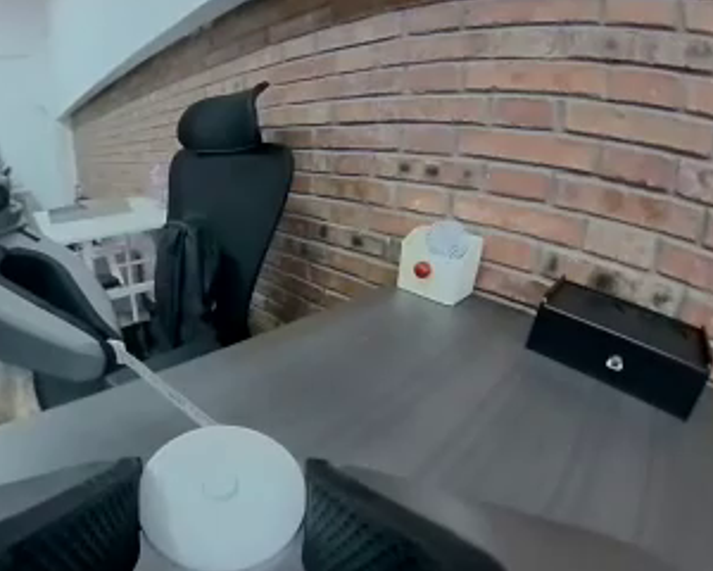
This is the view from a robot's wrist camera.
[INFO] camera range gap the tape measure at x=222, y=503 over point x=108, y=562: 3 cm
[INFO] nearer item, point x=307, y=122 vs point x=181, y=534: point x=181, y=534
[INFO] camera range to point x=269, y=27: 86 cm
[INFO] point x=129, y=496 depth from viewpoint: 7 cm
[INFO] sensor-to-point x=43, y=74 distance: 217 cm
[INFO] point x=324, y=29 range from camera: 77 cm
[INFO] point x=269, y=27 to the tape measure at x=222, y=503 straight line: 111 cm
